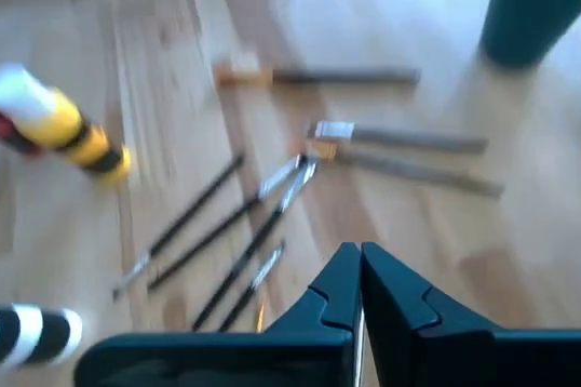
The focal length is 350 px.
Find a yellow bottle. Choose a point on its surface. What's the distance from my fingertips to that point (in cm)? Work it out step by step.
Where the fingertips would meet: at (364, 253), depth ~ 10.9 cm
Yellow bottle: at (44, 114), depth ~ 21.6 cm
Ahead = object depth - fingertip depth = 21.6 - 10.9 = 10.7 cm
Right of the fingertips ~ -18.9 cm
Down from the fingertips ~ -6.9 cm
Straight-line distance = sqrt(ahead**2 + right**2 + down**2) = sqrt(10.7**2 + (-18.9)**2 + (-6.9)**2) = 22.8 cm
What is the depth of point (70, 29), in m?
0.365
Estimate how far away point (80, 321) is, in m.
0.242
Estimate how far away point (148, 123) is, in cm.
30.9
